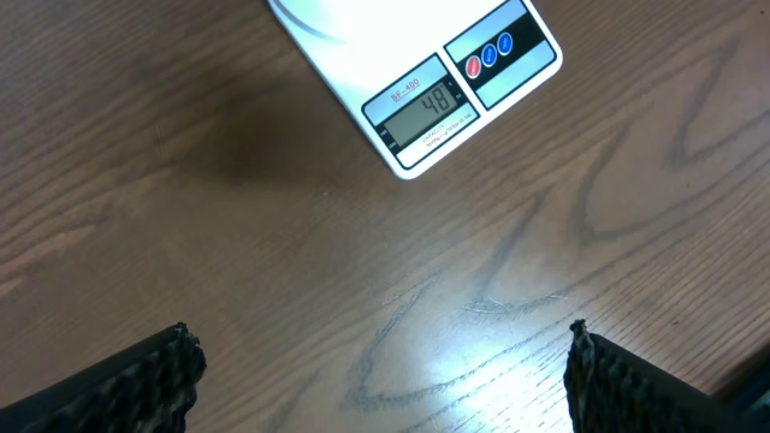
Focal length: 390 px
Along the camera's viewing axis, the white scale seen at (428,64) is 27.2 centimeters out.
To line up on the white scale, the camera view shows the gripper should go up.
The left/right gap between the gripper fingers and the white scale measures 2.9 centimeters to the right.
